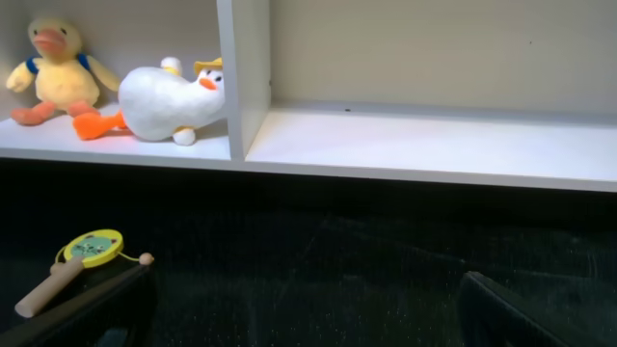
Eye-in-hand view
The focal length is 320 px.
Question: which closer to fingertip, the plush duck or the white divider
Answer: From the fingertips, the nearer of the plush duck and the white divider is the white divider.

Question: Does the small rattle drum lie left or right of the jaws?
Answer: To grasp the small rattle drum, the jaws have to slide left.

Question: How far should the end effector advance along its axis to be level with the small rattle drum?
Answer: To be level with the small rattle drum, the gripper must still advance 0.148 m.

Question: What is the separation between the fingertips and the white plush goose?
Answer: Measured at the fingertips, my distance to the white plush goose is 0.274 m.

